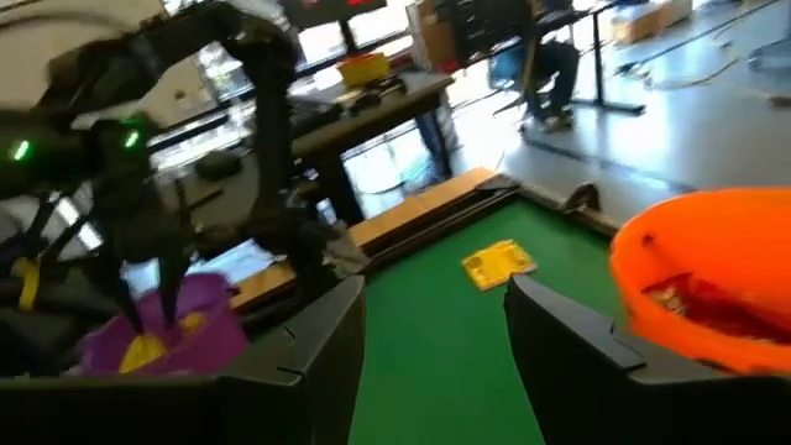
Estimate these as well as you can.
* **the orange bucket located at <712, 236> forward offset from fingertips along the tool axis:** 23 cm.
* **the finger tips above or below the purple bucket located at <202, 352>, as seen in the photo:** Above.
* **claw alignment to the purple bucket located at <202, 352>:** 22 cm left, then 22 cm down.
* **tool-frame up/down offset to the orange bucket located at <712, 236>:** 8 cm down.
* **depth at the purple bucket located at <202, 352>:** 41 cm.
